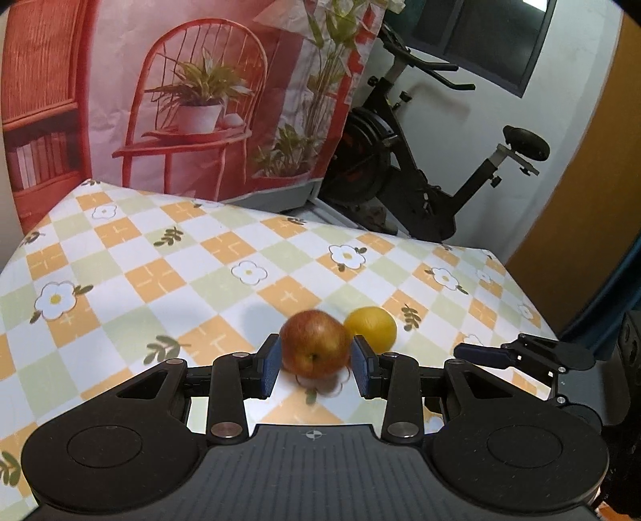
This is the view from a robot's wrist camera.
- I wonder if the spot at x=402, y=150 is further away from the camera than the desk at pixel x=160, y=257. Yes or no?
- yes
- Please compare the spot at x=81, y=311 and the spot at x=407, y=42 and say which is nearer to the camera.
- the spot at x=81, y=311
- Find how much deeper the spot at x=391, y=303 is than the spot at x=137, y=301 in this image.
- 4.6 inches
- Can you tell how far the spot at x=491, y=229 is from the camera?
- 51.6 inches
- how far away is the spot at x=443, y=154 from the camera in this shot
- 52.1 inches
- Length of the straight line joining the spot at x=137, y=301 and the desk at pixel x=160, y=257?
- 3.0 inches
